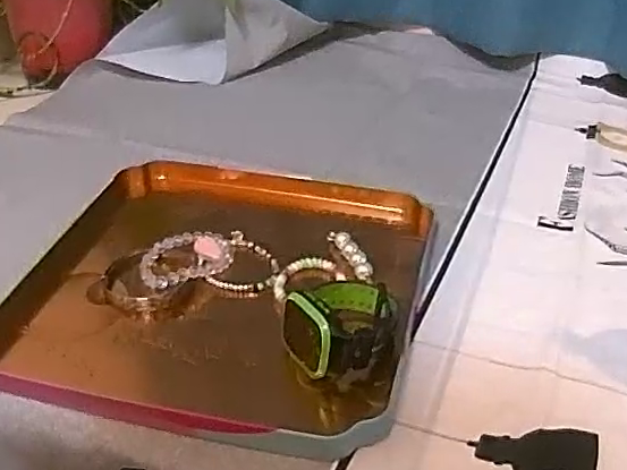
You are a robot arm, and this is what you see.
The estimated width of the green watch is 6.2 cm.
